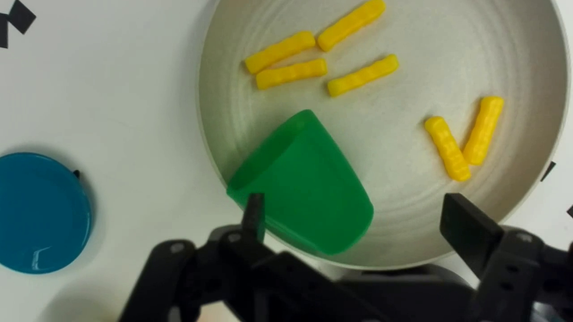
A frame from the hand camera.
| the spot at (x=297, y=230) observed depth | 20.2 cm |
| the spot at (x=150, y=274) observed depth | 9.4 cm |
| depth of the spot at (x=203, y=222) | 26.7 cm |
| the spot at (x=270, y=108) depth value | 24.9 cm |
| depth to the spot at (x=150, y=92) | 25.6 cm |
| the spot at (x=1, y=308) z-depth | 27.9 cm |
